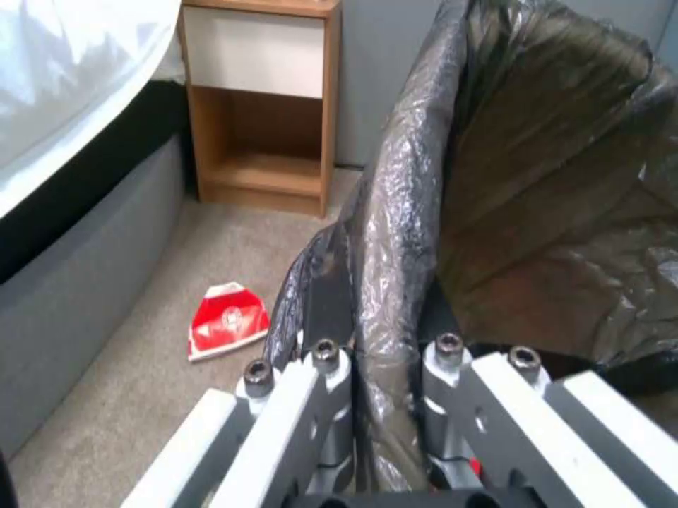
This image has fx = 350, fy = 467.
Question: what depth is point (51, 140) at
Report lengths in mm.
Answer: The depth is 446 mm.

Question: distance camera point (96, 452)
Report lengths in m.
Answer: The camera is 0.518 m from point (96, 452).

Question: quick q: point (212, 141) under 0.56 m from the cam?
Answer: no

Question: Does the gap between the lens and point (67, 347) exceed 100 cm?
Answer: no

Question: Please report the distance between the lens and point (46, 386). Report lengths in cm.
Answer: About 50.8 cm.

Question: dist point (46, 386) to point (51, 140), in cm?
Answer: Just about 27.3 cm.

